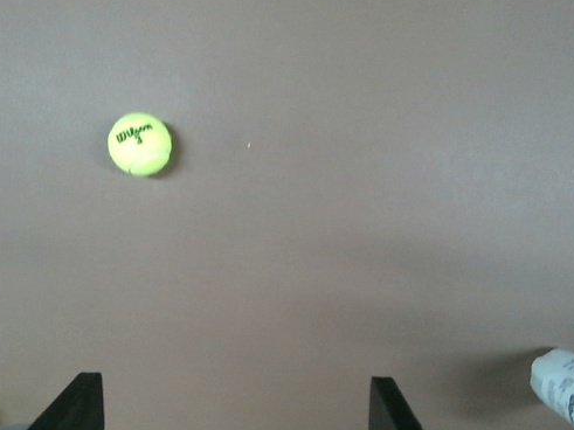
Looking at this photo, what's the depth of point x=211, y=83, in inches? about 21.1 in
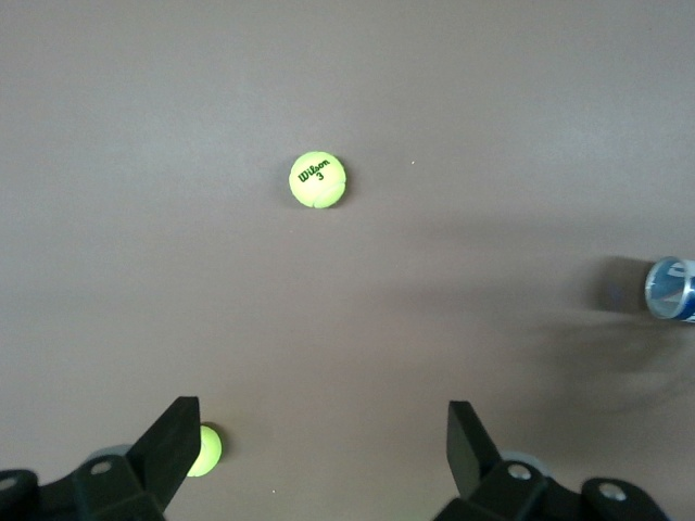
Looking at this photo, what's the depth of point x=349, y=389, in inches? about 23.9 in
